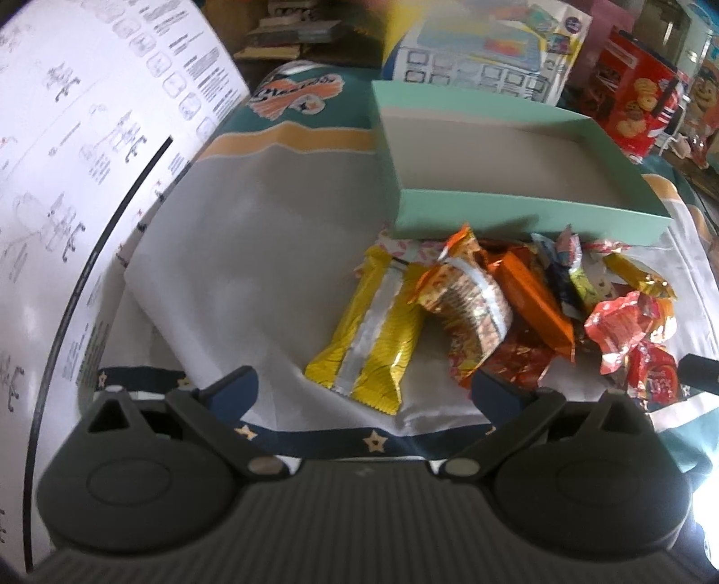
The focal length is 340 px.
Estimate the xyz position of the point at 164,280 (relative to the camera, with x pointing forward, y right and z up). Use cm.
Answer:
(26.9, -18.2, 0.8)

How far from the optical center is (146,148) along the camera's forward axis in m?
0.309

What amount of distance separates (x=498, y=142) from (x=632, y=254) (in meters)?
0.243

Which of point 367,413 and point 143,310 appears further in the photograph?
point 143,310

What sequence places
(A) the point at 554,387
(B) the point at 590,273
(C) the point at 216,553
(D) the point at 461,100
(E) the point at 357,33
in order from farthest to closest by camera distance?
1. (E) the point at 357,33
2. (D) the point at 461,100
3. (B) the point at 590,273
4. (A) the point at 554,387
5. (C) the point at 216,553

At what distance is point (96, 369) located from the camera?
245 millimetres

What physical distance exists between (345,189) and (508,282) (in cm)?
19.6

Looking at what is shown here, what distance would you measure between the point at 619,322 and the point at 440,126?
0.342 meters

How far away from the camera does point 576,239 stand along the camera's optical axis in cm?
27.9

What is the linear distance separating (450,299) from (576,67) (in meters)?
0.721

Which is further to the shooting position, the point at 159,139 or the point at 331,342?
the point at 159,139

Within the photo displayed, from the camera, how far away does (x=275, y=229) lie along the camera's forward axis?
0.309 metres

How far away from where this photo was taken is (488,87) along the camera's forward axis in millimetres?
462

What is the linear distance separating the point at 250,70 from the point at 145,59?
0.303 metres

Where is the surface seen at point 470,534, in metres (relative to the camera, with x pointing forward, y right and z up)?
(0.041, 0.017, -0.040)

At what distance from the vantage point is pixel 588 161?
0.424m

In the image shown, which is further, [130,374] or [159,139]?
[159,139]

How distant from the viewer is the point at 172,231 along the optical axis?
30.1cm

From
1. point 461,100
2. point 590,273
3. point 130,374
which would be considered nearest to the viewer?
point 130,374

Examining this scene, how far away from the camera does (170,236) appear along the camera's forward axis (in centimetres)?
29.6

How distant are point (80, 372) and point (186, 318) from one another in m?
0.136

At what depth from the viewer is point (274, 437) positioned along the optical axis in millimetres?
211

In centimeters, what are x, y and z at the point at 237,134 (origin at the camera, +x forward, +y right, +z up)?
(40.1, -17.2, 21.0)
